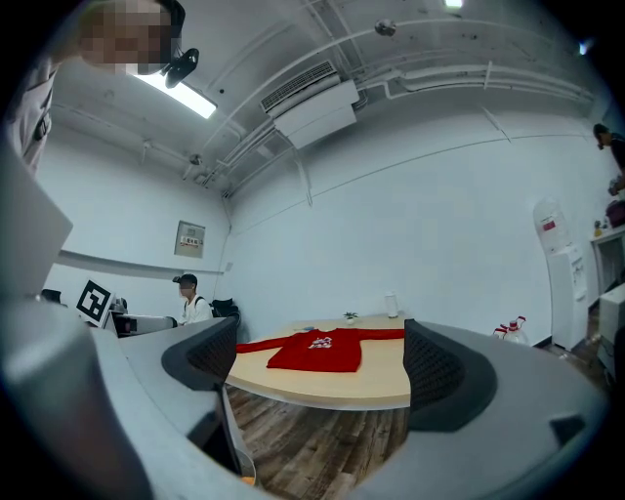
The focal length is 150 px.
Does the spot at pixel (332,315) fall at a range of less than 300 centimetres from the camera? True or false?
True
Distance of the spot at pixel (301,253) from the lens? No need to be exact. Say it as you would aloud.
One hundred sixty-nine centimetres
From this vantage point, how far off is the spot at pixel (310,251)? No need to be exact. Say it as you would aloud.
One hundred sixty-four centimetres
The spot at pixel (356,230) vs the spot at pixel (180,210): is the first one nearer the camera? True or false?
True
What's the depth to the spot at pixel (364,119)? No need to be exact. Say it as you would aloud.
One hundred fifty-eight centimetres
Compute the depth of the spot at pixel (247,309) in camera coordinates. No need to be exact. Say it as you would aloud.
One hundred ninety-nine centimetres
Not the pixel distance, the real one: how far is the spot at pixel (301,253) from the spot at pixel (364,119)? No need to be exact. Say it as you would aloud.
Two hundred one centimetres
